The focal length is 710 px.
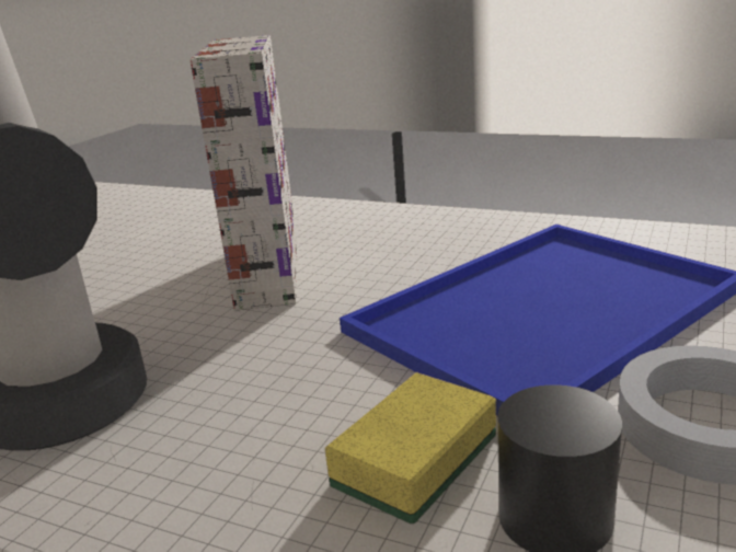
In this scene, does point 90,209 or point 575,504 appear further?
point 90,209

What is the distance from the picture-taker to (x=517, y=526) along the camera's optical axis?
1.121 ft

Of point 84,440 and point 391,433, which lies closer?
point 391,433

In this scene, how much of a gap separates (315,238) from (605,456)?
0.494 metres

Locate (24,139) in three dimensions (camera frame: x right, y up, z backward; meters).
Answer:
(-0.190, 0.075, -0.400)

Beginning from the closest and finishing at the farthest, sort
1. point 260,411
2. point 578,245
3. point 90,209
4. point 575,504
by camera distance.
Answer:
point 575,504
point 90,209
point 260,411
point 578,245

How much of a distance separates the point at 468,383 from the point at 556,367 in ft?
0.232

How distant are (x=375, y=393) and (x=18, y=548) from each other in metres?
0.223

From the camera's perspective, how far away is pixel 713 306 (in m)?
0.545

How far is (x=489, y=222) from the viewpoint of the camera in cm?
76.7

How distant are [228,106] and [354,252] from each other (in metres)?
0.222

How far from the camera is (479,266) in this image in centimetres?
64.2

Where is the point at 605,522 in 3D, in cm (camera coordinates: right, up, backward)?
(11.3, -11.7, -33.4)

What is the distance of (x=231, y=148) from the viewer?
0.561m

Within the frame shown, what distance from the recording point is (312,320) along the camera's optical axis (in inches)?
23.17

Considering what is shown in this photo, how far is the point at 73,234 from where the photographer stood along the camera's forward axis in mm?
431

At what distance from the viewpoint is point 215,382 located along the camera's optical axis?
0.511 meters
